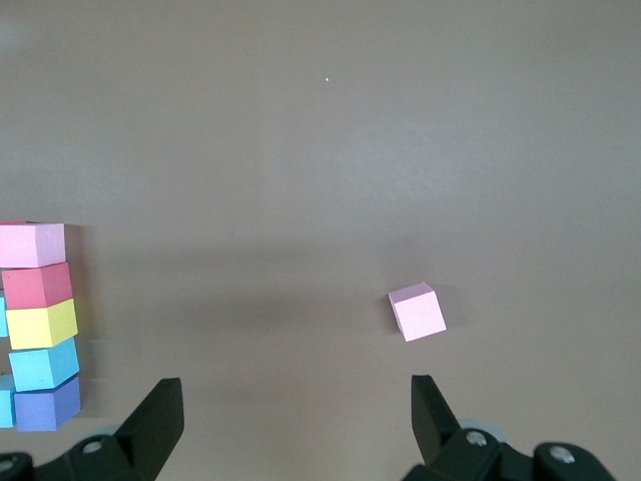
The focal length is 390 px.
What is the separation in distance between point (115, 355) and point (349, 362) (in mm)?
385

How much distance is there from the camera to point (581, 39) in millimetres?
564

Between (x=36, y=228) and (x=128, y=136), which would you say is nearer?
(x=36, y=228)

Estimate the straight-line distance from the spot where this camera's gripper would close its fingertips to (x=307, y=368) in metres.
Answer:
0.486

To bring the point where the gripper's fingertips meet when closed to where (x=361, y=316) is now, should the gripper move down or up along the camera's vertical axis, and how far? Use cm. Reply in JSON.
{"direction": "down", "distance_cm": 5.8}

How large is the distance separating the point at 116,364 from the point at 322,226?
0.409m

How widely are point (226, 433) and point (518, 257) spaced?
0.553 metres

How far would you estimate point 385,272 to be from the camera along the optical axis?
0.609 metres

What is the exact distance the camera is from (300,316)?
0.619 m

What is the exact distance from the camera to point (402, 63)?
0.576 meters

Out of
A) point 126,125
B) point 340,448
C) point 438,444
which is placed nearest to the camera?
point 438,444

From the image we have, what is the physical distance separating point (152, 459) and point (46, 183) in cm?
63.7

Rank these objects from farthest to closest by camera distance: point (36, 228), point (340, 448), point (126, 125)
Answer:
1. point (340, 448)
2. point (126, 125)
3. point (36, 228)

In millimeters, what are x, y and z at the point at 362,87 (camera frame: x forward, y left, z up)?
(581, -59, 232)

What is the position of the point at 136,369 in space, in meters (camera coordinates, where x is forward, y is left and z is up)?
(0.636, 0.308, -0.210)

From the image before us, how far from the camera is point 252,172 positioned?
0.598 m

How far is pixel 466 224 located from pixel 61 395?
2.227 ft

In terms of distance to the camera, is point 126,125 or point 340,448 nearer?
point 126,125

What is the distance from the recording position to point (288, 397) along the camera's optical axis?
24.95 inches

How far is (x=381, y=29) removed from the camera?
571 millimetres

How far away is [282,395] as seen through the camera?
24.96 inches

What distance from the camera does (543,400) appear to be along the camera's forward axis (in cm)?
62.3

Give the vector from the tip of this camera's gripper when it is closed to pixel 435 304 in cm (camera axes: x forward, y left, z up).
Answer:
(38.5, -17.0, -2.8)

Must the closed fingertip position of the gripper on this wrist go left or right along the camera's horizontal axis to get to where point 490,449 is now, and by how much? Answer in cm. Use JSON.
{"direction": "right", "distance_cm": 5.4}

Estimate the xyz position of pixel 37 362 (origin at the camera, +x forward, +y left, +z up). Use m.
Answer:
(0.572, 0.425, -0.179)

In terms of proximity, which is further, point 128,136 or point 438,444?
point 128,136

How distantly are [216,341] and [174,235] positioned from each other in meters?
0.182
